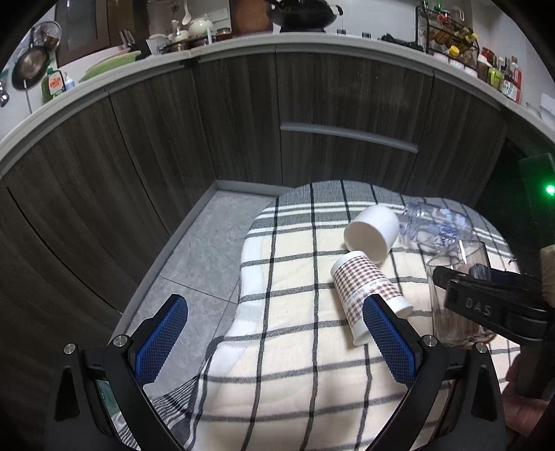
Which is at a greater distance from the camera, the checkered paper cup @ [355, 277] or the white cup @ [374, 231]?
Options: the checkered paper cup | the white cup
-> the white cup
